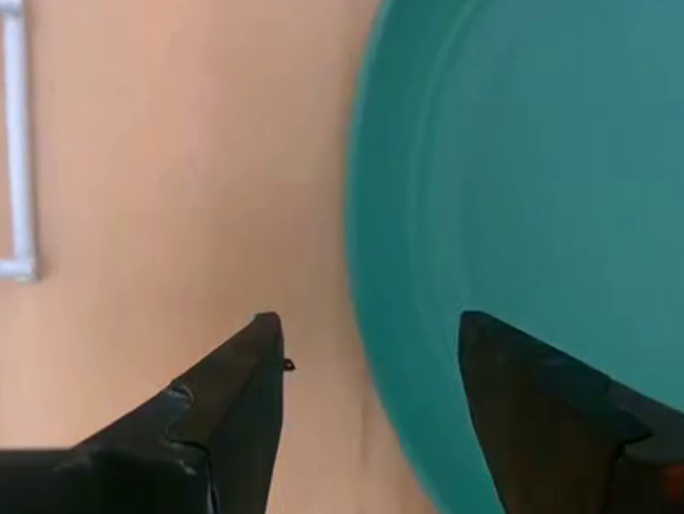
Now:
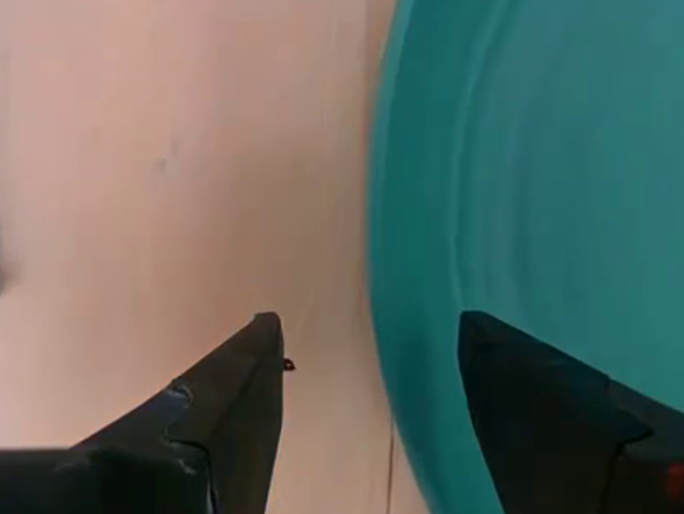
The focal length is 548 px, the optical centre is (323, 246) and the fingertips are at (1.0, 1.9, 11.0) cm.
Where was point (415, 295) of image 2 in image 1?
[385, 297]
